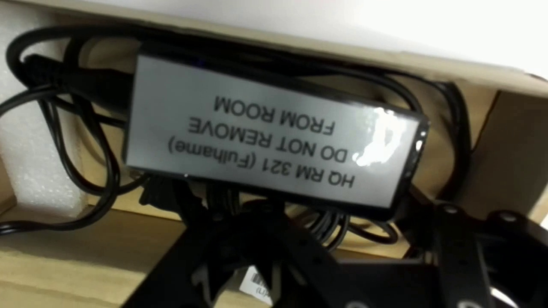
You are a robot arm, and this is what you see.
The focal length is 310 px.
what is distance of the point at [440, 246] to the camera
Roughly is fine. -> 9 cm
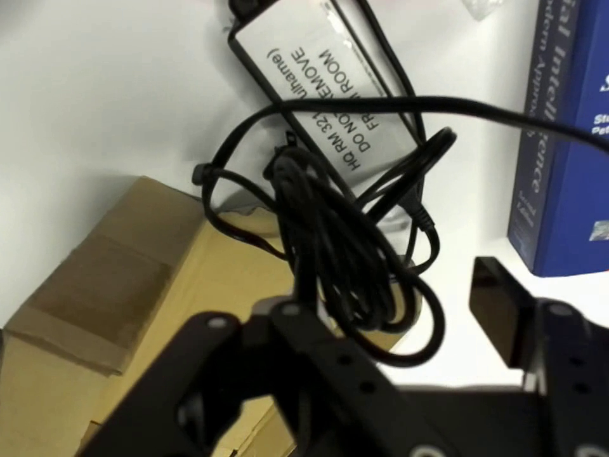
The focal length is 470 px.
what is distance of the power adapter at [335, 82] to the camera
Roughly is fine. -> 23 cm
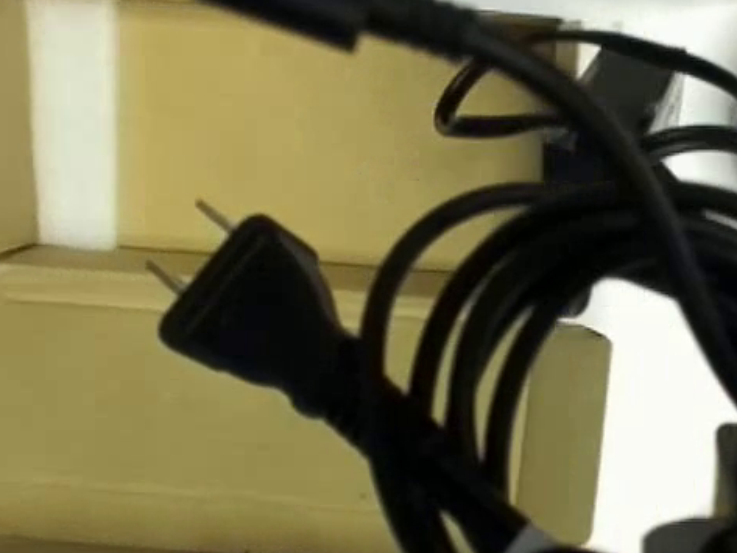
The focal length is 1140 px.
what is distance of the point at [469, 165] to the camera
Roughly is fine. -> 54 cm
